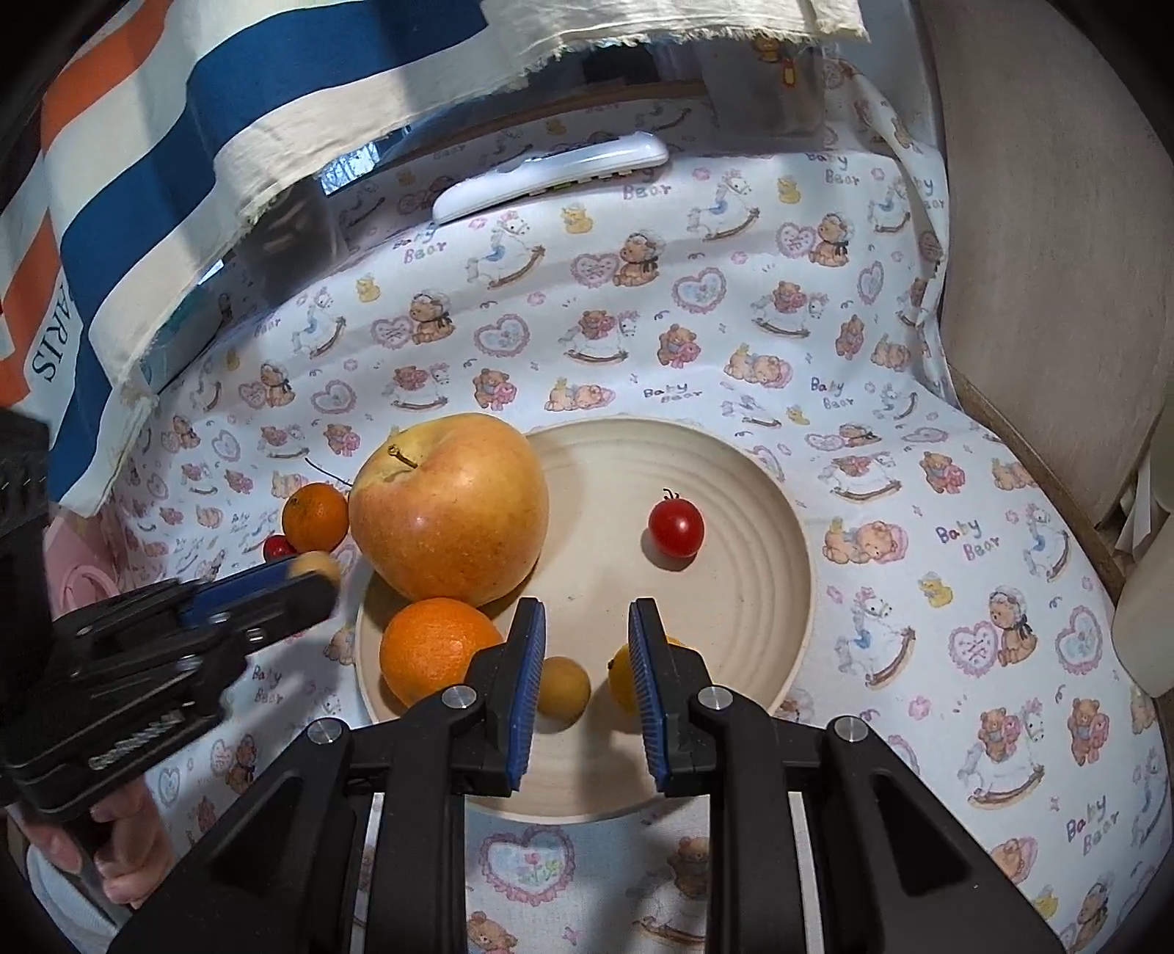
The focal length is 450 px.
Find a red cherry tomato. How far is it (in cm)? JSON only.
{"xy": [676, 528], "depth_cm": 18.5}
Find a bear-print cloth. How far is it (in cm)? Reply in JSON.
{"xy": [954, 588], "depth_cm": 15.4}
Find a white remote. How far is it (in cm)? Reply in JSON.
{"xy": [549, 180], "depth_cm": 20.2}
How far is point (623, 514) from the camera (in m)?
0.220
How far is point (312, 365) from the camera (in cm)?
26.1
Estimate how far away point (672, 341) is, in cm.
29.2
